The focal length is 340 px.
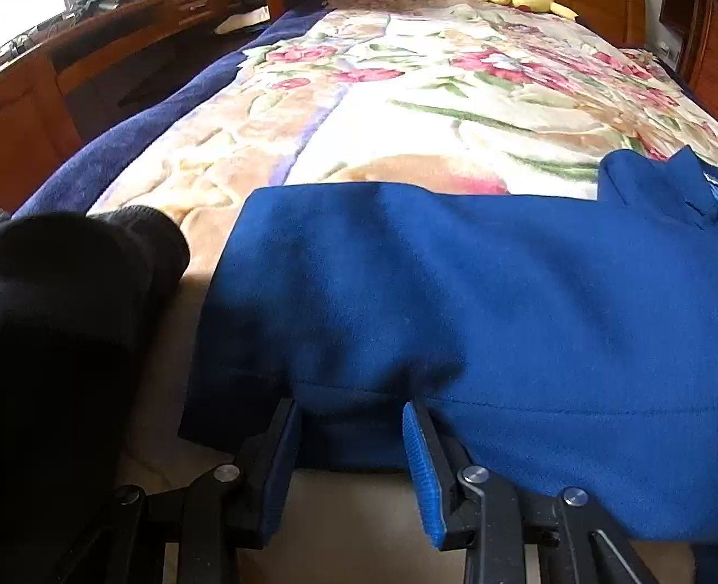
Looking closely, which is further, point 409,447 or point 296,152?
point 296,152

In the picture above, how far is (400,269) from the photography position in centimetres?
12.8

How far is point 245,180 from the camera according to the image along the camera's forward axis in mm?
194

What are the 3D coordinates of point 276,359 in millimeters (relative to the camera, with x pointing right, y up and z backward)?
(-28, -23, -113)

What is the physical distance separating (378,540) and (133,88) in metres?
1.240

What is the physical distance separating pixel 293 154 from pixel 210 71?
13.65 inches

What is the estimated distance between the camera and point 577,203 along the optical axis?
0.143 m

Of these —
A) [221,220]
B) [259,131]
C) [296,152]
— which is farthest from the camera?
[259,131]

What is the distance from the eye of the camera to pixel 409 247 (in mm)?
134

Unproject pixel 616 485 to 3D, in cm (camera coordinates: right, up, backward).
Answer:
(8.5, -6.0, -7.4)

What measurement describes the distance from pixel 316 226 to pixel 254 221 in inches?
1.18

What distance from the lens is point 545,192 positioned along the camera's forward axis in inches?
6.93

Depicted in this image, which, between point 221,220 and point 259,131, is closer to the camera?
point 221,220

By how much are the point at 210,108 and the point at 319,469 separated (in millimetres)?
334

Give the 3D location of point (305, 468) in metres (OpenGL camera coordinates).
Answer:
(-0.017, -0.056, -0.097)

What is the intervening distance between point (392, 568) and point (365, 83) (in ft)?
1.212

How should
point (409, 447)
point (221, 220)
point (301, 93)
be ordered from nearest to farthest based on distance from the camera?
1. point (409, 447)
2. point (221, 220)
3. point (301, 93)

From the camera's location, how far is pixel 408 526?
83 millimetres

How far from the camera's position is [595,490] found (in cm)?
7.6

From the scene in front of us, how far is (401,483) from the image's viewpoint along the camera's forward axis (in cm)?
9.2

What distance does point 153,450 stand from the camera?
0.097m

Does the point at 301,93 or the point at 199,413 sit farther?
the point at 301,93

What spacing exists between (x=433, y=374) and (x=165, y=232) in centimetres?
11.5
